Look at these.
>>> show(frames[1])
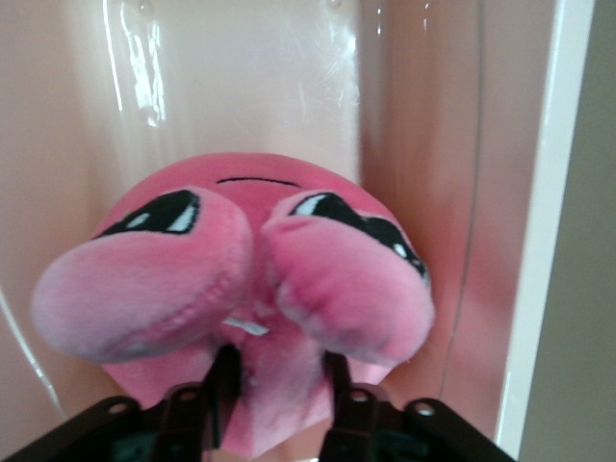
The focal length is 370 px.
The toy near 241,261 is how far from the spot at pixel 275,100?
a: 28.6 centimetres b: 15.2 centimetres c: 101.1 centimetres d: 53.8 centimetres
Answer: b
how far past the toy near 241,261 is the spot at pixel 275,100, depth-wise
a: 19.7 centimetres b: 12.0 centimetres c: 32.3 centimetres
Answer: b
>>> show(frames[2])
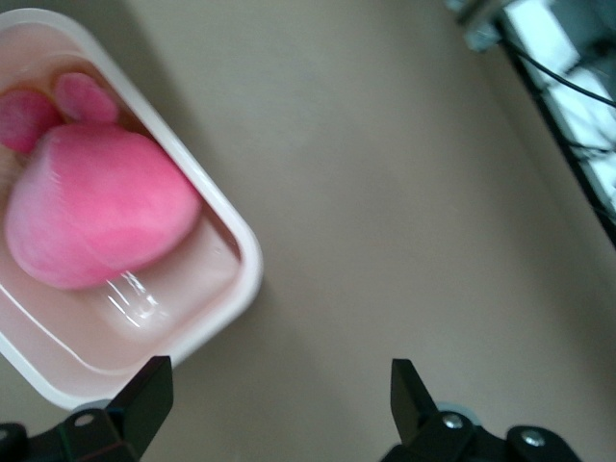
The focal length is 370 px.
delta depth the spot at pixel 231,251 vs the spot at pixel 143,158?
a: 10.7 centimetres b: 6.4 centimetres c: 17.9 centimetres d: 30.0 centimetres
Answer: a
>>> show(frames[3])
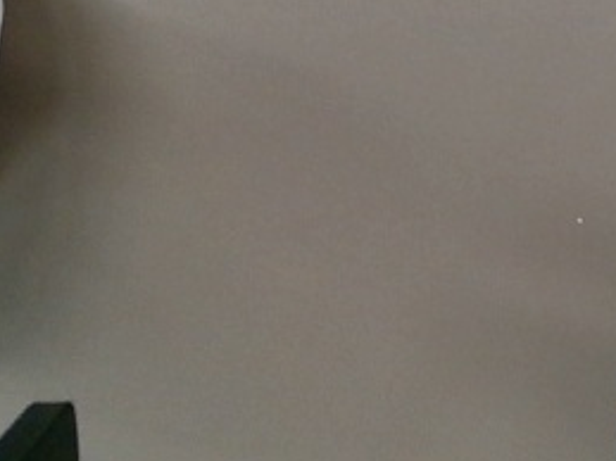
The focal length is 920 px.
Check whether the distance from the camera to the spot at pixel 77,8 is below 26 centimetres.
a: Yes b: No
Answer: b
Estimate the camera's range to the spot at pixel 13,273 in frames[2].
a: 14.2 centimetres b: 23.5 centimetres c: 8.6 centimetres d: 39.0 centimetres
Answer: d
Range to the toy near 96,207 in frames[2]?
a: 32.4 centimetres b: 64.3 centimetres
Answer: a
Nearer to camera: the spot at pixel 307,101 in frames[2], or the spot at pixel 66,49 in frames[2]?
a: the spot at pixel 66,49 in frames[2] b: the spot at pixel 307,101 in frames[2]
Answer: a
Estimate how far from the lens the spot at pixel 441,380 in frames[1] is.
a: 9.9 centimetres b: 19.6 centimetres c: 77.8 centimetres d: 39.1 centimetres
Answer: b
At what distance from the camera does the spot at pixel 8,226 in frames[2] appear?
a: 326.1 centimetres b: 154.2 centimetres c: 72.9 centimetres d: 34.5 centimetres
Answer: d
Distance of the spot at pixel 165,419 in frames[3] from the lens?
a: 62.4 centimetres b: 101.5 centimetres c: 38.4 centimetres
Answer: a
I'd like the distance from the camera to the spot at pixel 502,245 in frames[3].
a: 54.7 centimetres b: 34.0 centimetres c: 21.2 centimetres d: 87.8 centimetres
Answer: a
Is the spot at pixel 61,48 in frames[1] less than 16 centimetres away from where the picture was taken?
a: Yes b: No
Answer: b
